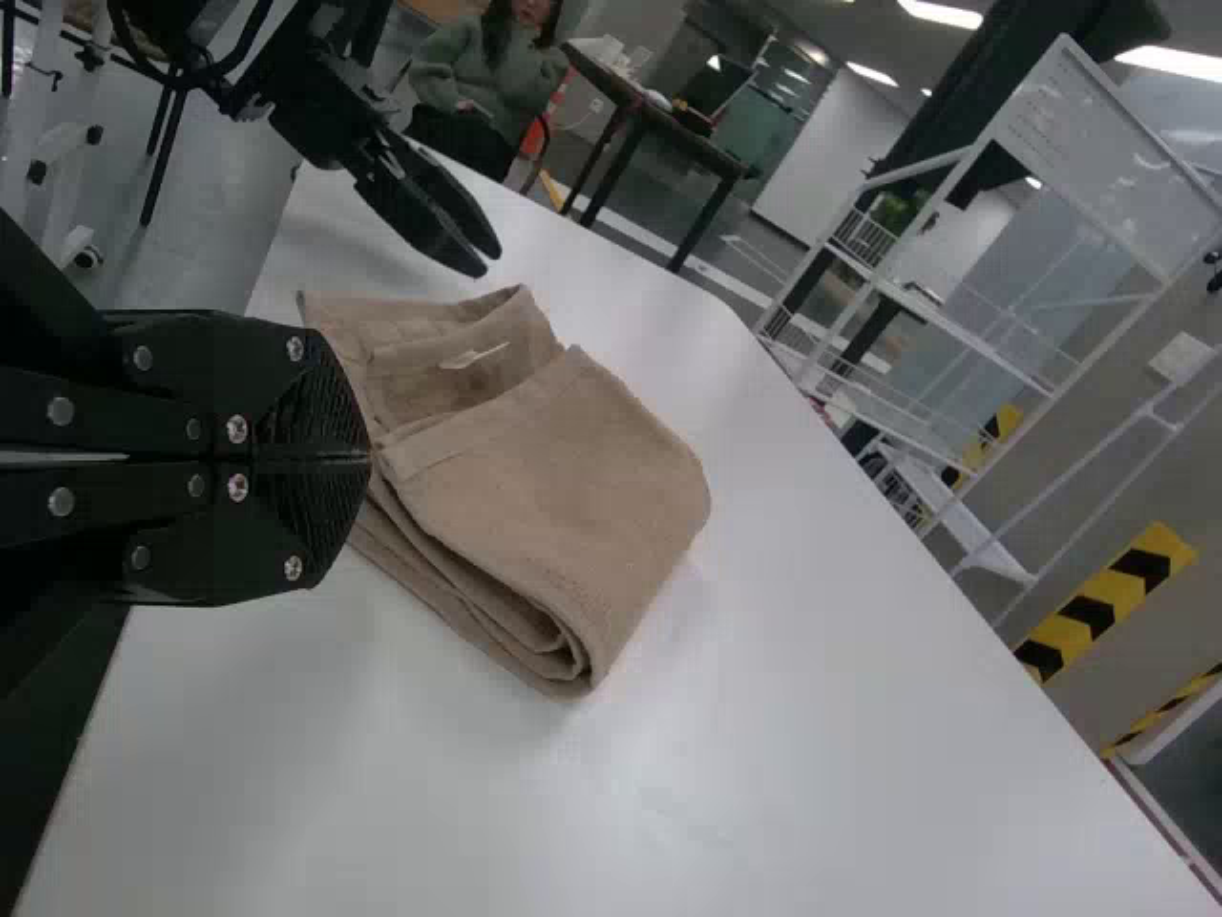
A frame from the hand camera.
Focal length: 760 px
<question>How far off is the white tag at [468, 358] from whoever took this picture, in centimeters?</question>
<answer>It's 38.2 cm away.</answer>
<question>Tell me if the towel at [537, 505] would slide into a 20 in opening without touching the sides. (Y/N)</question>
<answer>Y.</answer>
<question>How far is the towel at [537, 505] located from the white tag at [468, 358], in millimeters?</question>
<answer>Looks like 90 mm.</answer>
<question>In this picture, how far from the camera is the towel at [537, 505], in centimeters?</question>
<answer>Maybe 34.4 cm.</answer>
